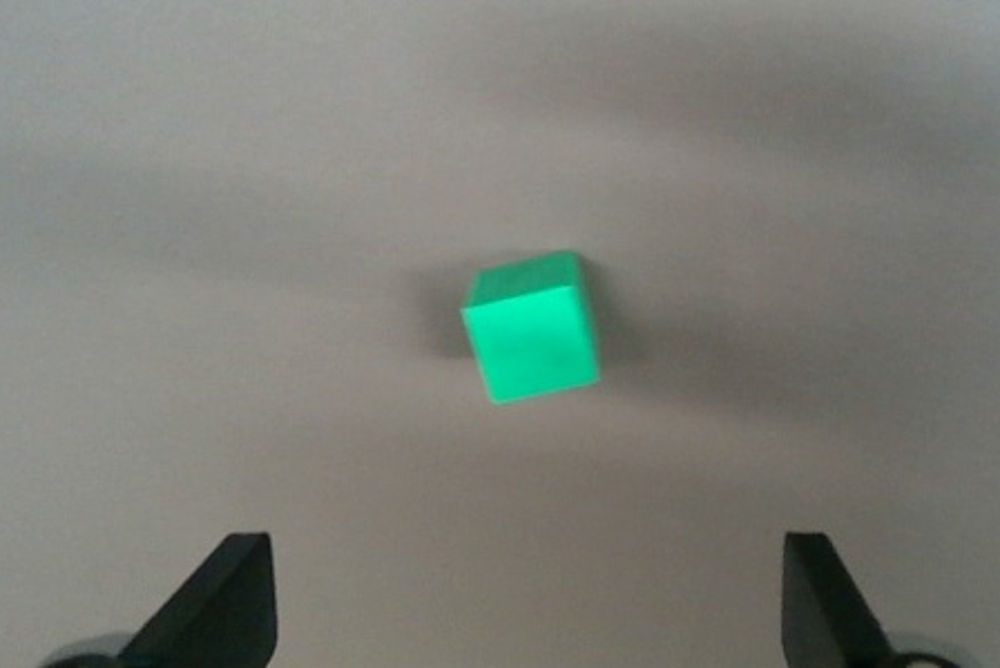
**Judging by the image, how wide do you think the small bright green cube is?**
My estimate is 3.6 centimeters.

